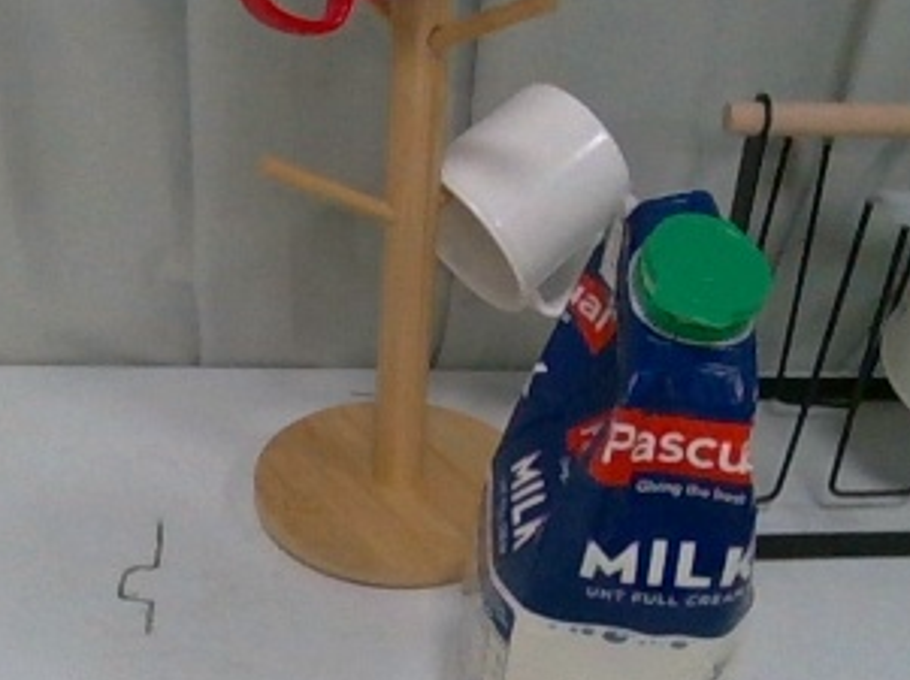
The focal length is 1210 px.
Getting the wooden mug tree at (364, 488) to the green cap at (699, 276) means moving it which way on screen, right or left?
Right.
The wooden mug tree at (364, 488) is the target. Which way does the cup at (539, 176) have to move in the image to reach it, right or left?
Left.
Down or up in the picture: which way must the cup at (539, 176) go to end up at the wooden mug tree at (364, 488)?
Down.
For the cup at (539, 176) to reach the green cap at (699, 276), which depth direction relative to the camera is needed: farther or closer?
Closer.
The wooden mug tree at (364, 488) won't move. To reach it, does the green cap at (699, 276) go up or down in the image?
Down.
